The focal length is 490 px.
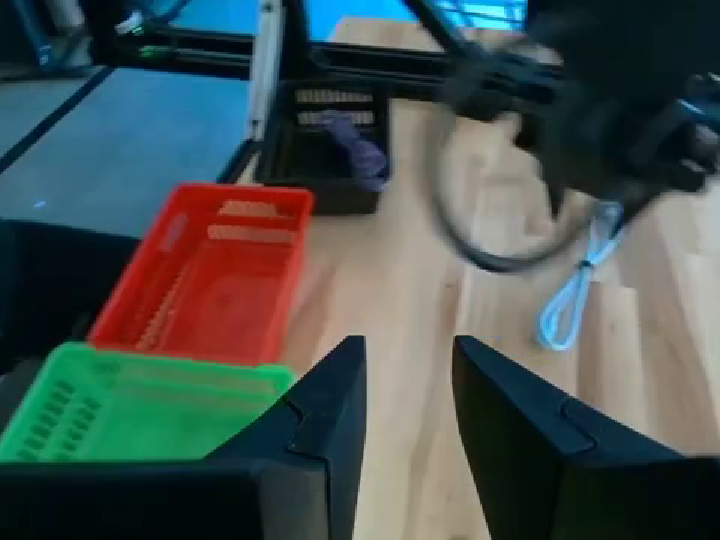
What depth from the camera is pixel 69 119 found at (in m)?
2.04

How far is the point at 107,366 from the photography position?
30.7 cm

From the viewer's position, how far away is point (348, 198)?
42.3 cm

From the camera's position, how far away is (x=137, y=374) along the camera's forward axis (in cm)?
30.8

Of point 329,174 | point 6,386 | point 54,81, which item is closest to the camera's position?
point 6,386

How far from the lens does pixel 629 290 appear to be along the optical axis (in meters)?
0.38

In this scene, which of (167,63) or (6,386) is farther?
(167,63)

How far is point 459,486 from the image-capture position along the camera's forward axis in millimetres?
293

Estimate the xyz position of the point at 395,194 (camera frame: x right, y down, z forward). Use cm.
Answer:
(3.3, -7.1, 45.8)

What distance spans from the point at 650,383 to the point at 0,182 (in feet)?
7.11

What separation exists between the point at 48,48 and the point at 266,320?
2.65 metres

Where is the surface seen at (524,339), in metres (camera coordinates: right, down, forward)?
(0.121, 0.051, 0.354)

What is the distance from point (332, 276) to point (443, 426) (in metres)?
0.15

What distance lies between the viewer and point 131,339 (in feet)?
1.12

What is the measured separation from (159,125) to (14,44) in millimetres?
928

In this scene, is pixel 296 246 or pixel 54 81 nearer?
pixel 296 246

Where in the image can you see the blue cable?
(579, 293)

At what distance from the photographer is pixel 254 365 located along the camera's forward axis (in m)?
0.29
